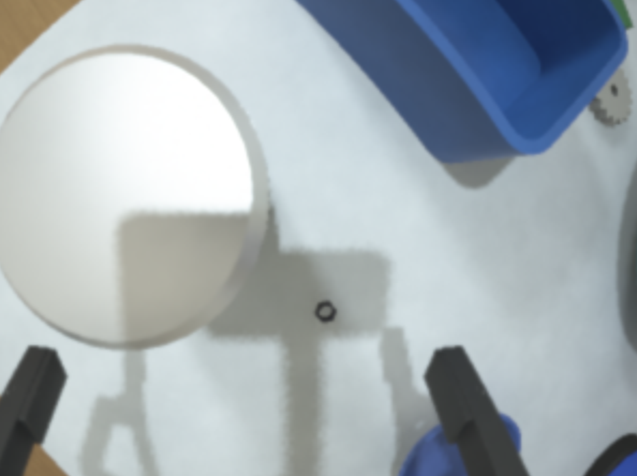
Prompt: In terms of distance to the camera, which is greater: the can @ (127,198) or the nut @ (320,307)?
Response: nut

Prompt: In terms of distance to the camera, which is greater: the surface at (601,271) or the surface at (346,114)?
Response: surface at (601,271)

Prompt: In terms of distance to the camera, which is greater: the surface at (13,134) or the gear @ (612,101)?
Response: gear @ (612,101)

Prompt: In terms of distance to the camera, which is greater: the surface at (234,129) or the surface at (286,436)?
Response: surface at (286,436)

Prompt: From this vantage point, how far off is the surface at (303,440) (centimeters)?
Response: 21.0

